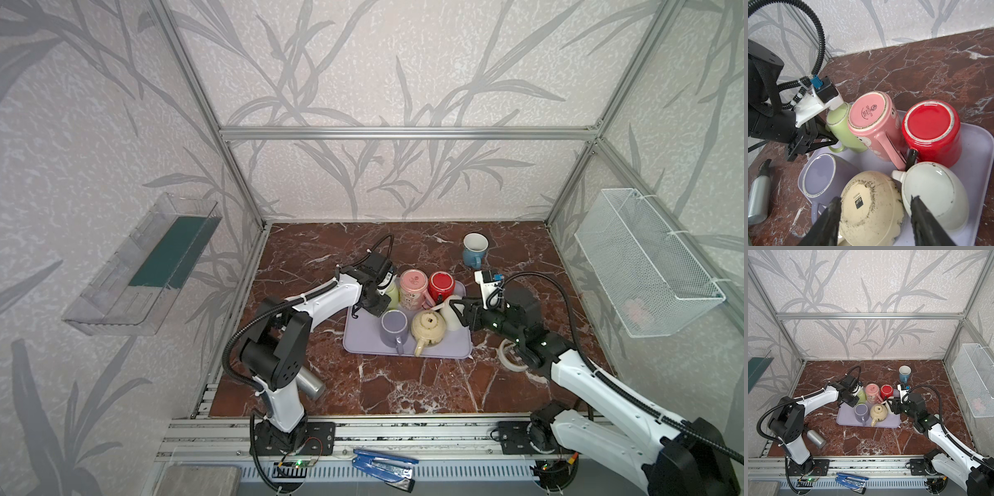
1. what is distance of the inverted green mug at column 839, row 125 to the camera
I need it in cm.
About 26.7 centimetres
2. How far above or below the gripper's pointing line is the cream mug at column 865, row 221 in the wrist camera image? I need it in cm.
Down by 8.8 centimetres
3. Is the inverted green mug at column 839, row 125 right of the gripper or left of it?
Left
4. how far till the fingertips are even with the cream mug at column 865, row 221
I need it in cm.
About 4.0 centimetres
